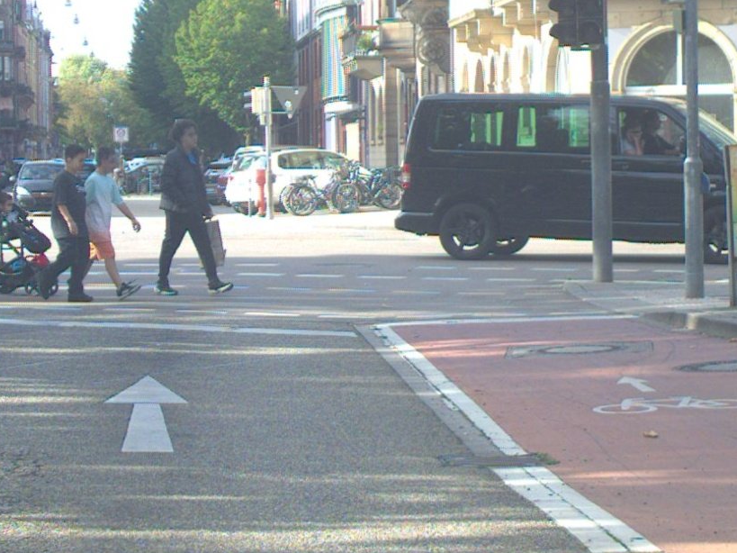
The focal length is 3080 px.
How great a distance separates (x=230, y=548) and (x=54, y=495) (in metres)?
1.93

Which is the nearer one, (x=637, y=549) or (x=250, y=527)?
(x=637, y=549)

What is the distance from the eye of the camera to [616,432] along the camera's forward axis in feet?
52.6

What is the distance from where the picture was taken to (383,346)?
22.5 m

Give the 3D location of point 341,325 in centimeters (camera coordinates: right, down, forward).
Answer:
(-21, 39, 2441)

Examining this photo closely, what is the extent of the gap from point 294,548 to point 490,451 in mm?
4073

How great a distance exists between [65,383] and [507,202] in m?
17.5

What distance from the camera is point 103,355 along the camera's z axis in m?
21.2

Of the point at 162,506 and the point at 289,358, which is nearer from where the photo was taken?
the point at 162,506

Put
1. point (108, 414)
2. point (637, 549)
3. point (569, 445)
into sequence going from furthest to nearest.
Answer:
point (108, 414), point (569, 445), point (637, 549)

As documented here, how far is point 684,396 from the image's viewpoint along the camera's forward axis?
1777cm

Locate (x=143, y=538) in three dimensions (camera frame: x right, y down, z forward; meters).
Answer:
(-0.85, 0.98, 11.66)

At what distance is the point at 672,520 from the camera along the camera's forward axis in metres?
12.3

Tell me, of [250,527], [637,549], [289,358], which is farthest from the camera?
[289,358]

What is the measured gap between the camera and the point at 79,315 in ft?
82.2

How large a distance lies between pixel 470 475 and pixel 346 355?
741cm

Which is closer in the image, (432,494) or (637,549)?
(637,549)

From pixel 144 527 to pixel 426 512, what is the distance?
1.22 meters

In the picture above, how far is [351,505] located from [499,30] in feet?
205

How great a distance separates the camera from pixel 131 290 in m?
28.9

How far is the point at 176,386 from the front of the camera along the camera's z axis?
746 inches

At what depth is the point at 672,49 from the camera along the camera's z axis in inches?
2866

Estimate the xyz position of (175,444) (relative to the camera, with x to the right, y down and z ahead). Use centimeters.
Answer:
(-96, 83, 1536)
